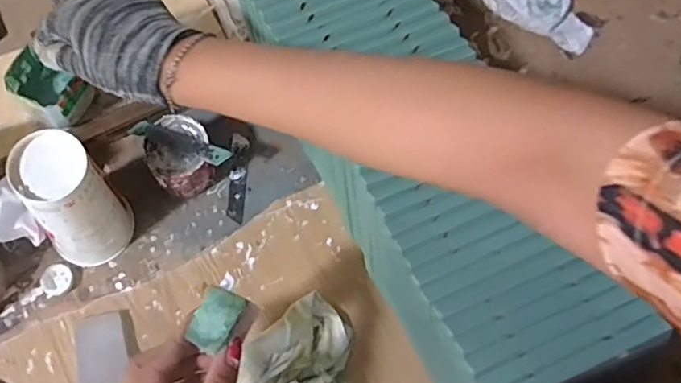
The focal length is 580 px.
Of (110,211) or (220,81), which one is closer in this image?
(220,81)

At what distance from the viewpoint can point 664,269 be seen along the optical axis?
0.253m

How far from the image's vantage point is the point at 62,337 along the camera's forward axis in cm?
53.7

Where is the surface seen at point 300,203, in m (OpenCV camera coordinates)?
(-0.045, 0.013, 0.617)

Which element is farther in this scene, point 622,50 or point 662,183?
point 622,50

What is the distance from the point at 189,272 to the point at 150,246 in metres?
0.051

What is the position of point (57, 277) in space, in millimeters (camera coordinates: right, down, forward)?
(-285, 88, 545)

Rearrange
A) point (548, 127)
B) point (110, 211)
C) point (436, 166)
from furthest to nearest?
point (110, 211), point (436, 166), point (548, 127)

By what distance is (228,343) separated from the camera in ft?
1.237

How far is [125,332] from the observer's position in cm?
54.2

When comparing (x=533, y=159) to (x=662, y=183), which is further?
(x=533, y=159)

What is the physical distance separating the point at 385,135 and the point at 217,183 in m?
0.317

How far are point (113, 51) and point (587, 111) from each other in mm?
294

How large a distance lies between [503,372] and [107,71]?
13.84 inches

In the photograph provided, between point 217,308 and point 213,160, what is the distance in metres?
0.191

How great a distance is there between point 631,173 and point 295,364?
351mm

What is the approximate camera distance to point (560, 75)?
72.9 centimetres

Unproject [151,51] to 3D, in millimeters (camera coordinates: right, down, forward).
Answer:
(-131, -97, 380)

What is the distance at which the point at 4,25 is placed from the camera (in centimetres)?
63.1

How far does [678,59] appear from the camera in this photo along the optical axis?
75.1 centimetres

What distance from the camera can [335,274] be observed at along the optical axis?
23.53 inches

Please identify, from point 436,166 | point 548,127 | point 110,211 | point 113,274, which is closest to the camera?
point 548,127

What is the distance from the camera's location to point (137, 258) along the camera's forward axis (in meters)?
0.576
